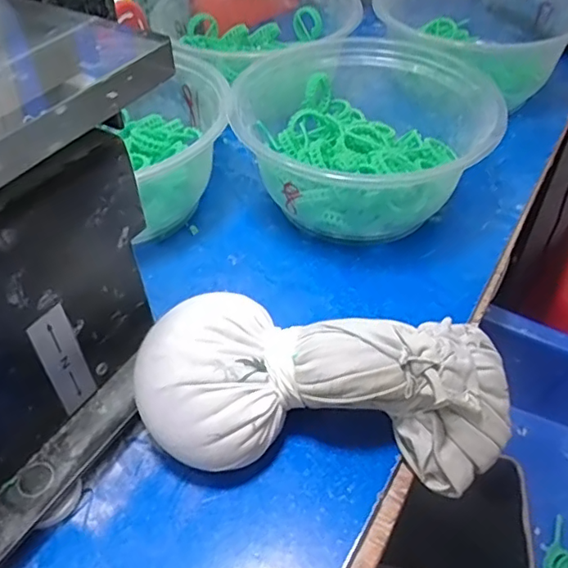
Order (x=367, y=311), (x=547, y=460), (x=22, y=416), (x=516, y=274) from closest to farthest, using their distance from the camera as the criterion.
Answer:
(x=22, y=416) < (x=367, y=311) < (x=547, y=460) < (x=516, y=274)

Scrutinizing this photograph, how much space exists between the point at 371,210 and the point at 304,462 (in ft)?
0.394

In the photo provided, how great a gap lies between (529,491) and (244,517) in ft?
0.735

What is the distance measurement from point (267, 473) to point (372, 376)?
5.8 centimetres

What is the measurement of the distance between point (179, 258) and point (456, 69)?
0.182m

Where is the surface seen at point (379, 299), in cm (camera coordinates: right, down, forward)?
(4.6, 0.8, 27.2)

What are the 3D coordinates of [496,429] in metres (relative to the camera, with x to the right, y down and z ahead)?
(0.079, 0.054, 0.212)

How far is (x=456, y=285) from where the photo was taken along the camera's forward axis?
0.277 meters

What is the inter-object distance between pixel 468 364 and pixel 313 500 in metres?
0.075

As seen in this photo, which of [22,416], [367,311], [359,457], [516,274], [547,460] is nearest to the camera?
[22,416]

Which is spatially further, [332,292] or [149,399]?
[332,292]

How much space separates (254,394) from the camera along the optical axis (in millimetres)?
203

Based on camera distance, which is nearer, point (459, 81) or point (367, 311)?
point (367, 311)

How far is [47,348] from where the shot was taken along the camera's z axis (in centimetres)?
19.2

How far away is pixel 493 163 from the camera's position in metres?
0.346

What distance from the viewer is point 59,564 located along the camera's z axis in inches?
7.71

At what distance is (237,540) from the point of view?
199 millimetres

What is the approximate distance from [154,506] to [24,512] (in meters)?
0.044

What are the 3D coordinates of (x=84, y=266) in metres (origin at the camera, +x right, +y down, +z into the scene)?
(-0.066, -0.006, 0.189)

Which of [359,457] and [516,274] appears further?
[516,274]

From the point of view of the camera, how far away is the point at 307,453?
220mm

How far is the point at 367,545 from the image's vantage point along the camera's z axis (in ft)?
0.659

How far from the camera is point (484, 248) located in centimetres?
29.4
